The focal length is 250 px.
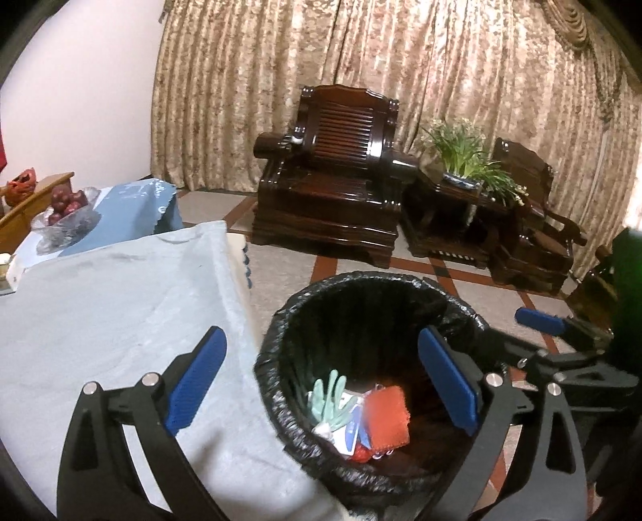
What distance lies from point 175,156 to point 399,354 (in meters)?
2.484

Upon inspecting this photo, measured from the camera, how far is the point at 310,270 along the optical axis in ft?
4.215

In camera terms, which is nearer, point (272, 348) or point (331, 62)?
point (272, 348)

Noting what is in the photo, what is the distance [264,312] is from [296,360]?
720mm

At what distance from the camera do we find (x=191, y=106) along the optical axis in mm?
1655

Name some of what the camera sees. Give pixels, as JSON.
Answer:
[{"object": "pale blue cloth table", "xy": [100, 321]}]

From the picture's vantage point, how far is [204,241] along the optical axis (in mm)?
413

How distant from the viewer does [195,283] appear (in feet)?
1.174

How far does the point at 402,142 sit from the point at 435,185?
0.617m

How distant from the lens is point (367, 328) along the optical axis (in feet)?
1.408

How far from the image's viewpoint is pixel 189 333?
11.30 inches

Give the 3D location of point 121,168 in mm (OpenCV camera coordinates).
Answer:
(-1821, -858, 1548)

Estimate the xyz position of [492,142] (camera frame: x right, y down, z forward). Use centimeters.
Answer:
(141.9, -101.9, 152.5)

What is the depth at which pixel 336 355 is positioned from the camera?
433 mm

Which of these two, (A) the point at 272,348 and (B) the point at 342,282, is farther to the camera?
(B) the point at 342,282

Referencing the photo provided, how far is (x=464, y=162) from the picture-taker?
129.1 cm

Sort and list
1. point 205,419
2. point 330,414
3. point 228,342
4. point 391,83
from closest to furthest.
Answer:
point 205,419
point 228,342
point 330,414
point 391,83

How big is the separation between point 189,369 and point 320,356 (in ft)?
1.153
